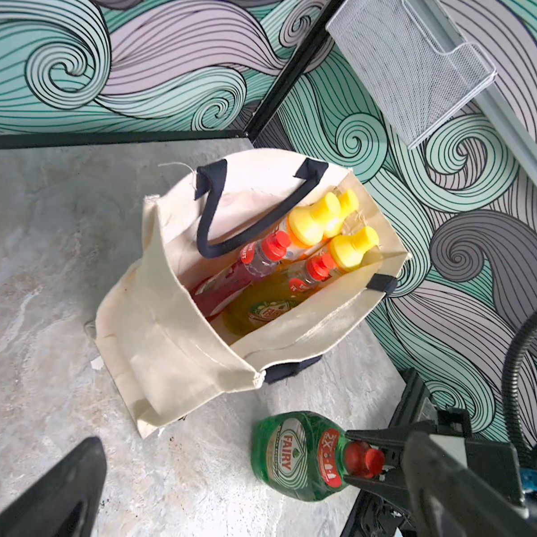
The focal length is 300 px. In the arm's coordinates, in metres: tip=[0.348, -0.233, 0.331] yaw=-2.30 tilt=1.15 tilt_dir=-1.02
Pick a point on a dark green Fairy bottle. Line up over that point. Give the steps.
Dark green Fairy bottle: at (295, 454)
Spot straight below the gripper: (91, 477)
Offset right in the image ≈ 0.206 m
Offset up in the image ≈ 0.023 m
Image right, in the arm's axes = (cos(yaw), sin(yaw)) = (cos(-2.30), sin(-2.30)) = (-0.666, -0.746)
Image up, in the arm's axes = (-sin(yaw), cos(yaw)) = (0.746, -0.666)
Move = offset right * image right + offset up * image up = 0.206 * (-0.666, -0.746) + 0.023 * (0.746, -0.666) = (-0.120, -0.169) m
New position = tip + move = (0.348, -0.233) + (-0.120, -0.169) = (0.228, -0.402) m
Distance to move = sqrt((-0.120)^2 + (-0.169)^2) = 0.207 m
Lined up before the move (within 0.02 m)? 0.207 >= 0.02, so no
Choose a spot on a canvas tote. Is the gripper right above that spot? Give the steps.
Canvas tote: at (164, 334)
Spot straight below the gripper: (91, 477)
Offset right in the image ≈ 0.003 m
Offset up in the image ≈ 0.087 m
Image right, in the arm's axes = (cos(yaw), sin(yaw)) = (cos(-2.30), sin(-2.30)) = (-0.666, -0.746)
Image up, in the arm's axes = (-sin(yaw), cos(yaw)) = (0.746, -0.666)
Move = offset right * image right + offset up * image up = 0.003 * (-0.666, -0.746) + 0.087 * (0.746, -0.666) = (0.063, -0.060) m
New position = tip + move = (0.348, -0.233) + (0.063, -0.060) = (0.411, -0.293) m
Distance to move = sqrt(0.063^2 + (-0.060)^2) = 0.087 m
Lined up (within 0.02 m)? 0.087 >= 0.02, so no
